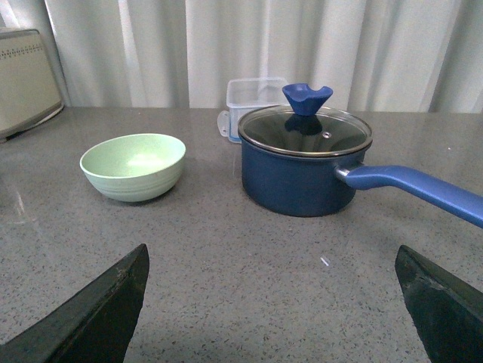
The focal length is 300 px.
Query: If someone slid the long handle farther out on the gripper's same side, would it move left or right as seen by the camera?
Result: right
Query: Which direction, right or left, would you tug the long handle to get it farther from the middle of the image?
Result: right
